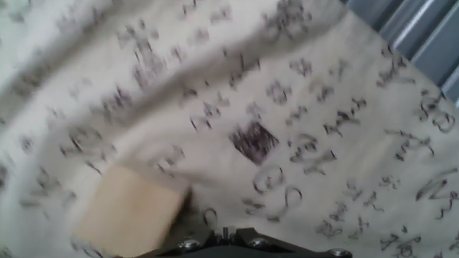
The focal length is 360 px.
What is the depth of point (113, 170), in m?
0.257
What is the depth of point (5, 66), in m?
0.309
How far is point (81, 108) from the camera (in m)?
0.309
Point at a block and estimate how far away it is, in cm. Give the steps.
Pixel: (129, 213)
Edges: (96, 192), (168, 231)
Size in the image = √((168 − 96)² + (231 − 192)²) = 82 px
Actual size ≈ 5.9 cm
Distance from the camera = focal length × actual size ÷ size in the image = 360 × 5.9 ÷ 82 = 25.9 cm
